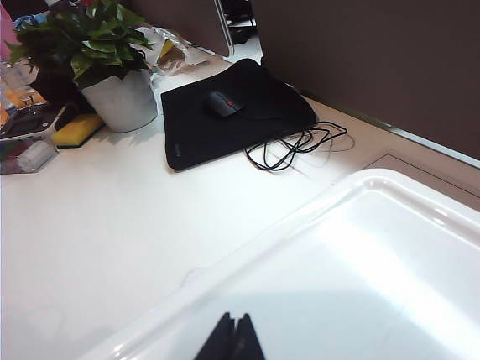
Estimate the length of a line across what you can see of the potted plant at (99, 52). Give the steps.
True span ≈ 18.4 cm
Edge pixels: (77, 86), (128, 10)
Apparent span = √((128 - 77)² + (86 - 10)²) = 92 px
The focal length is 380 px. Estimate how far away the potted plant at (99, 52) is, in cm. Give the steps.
Distance from the camera = focal length × true span / apparent span = 380 × 18.4 / 92 = 76.0 cm
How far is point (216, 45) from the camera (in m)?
1.12
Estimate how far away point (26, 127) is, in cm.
91.5
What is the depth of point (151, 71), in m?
1.14
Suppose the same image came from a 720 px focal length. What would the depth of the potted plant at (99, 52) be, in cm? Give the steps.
Distance from the camera = focal length × true span / apparent span = 720 × 18.4 / 92 = 144.0 cm
